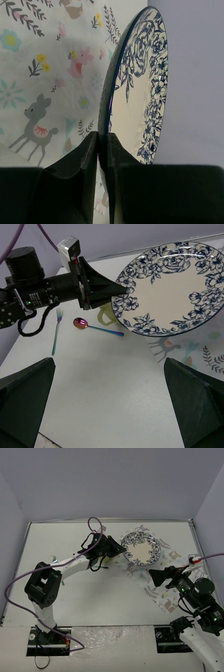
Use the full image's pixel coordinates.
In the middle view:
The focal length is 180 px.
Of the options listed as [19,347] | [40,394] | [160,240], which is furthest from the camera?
[19,347]

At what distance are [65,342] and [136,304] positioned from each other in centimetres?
36.4

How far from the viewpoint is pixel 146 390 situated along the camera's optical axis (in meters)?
0.426

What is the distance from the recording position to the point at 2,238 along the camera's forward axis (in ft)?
2.500

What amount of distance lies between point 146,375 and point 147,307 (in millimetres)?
177

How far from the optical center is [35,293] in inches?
13.67

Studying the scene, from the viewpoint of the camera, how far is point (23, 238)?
32.78 inches

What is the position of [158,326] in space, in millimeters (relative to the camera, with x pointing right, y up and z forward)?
(80, 17, 321)

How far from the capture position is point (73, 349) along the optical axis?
609mm

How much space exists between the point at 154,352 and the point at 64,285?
268 millimetres

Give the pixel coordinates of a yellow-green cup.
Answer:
(106, 315)

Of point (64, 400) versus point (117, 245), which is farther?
point (117, 245)

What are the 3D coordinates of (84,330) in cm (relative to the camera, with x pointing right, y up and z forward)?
(-9.6, 2.0, 63.4)

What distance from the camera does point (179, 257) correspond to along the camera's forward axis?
1.196ft

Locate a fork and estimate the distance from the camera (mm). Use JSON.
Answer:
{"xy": [56, 331], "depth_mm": 703}

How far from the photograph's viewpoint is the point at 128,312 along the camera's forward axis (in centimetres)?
35.8

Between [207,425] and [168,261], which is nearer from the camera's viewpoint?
[207,425]

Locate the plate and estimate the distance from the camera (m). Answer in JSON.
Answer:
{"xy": [177, 287], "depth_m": 0.343}

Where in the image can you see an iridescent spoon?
(98,327)

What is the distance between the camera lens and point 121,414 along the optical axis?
424mm

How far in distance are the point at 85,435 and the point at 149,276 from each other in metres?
0.392
